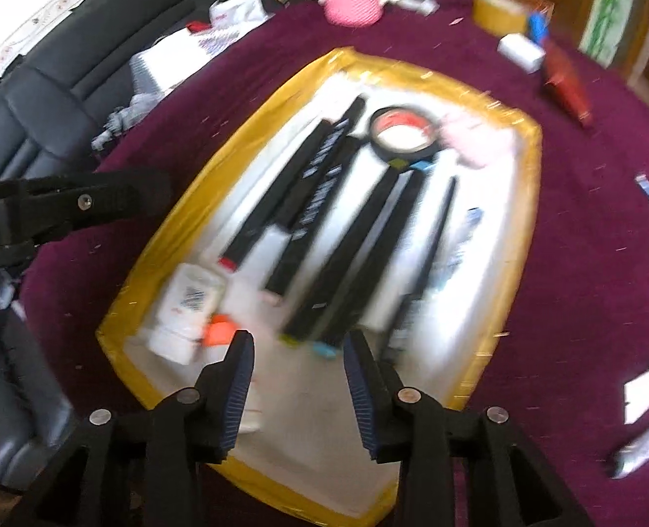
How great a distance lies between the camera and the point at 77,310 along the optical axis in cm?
17.8

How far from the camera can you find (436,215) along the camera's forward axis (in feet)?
0.595

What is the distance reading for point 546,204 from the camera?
0.197 m

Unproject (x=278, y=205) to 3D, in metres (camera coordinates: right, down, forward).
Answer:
(-0.030, -0.037, 0.191)

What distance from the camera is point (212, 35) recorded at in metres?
0.710

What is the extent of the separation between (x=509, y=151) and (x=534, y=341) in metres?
0.140

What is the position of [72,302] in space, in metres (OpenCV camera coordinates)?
(-0.201, 0.032, 0.181)

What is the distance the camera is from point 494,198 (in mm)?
185

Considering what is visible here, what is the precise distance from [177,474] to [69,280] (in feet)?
0.763

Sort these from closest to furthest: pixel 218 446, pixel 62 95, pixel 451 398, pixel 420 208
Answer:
pixel 218 446
pixel 451 398
pixel 420 208
pixel 62 95

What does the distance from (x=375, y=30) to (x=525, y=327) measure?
37.3cm

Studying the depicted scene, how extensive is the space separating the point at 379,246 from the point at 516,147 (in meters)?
0.140

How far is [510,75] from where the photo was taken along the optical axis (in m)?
0.264

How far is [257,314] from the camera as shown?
0.170 meters

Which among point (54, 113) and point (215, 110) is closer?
point (215, 110)

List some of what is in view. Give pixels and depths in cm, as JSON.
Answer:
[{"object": "dark padded chair", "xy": [67, 84], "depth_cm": 57.2}]

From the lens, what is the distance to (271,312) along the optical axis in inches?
6.69

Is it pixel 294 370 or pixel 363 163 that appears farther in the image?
pixel 363 163
